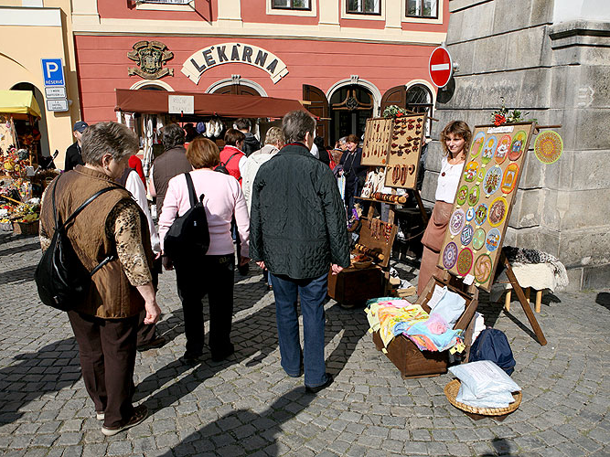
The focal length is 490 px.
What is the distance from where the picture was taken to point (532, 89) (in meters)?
5.33

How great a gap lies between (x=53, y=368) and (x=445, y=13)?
1490 cm

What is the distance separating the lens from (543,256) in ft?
16.2

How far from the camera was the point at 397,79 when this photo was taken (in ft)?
49.3

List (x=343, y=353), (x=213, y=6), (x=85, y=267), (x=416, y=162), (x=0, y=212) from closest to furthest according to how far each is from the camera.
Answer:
1. (x=85, y=267)
2. (x=343, y=353)
3. (x=416, y=162)
4. (x=0, y=212)
5. (x=213, y=6)

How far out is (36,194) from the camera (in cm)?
1012

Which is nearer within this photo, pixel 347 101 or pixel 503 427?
pixel 503 427

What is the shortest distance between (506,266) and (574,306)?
156 cm

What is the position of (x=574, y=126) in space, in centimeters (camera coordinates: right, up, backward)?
(283, 107, -515)

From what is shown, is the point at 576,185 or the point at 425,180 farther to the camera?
the point at 425,180

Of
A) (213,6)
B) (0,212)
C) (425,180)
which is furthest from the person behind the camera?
(213,6)

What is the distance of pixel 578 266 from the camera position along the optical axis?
17.8 feet

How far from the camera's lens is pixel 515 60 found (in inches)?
218

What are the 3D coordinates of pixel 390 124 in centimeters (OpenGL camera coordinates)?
(97, 117, -554)

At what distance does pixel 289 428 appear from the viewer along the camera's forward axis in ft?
9.81

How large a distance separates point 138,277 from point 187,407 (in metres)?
1.09

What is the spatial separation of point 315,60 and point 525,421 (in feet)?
41.7

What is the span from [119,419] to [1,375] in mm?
1423

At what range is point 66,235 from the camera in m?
2.52

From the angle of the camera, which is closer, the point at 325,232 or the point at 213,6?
the point at 325,232

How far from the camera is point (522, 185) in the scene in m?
5.49

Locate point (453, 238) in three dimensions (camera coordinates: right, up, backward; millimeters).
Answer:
(1246, -81, -4133)

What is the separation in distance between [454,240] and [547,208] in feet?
6.68
